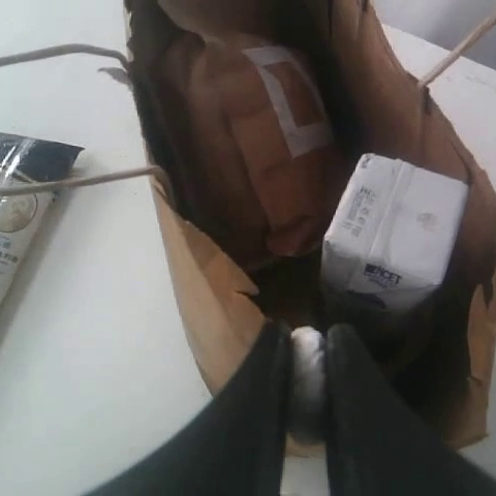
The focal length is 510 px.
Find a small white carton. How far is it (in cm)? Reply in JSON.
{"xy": [390, 237], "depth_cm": 18.2}
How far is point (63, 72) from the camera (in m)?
0.571
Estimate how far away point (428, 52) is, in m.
0.586
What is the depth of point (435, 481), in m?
0.063
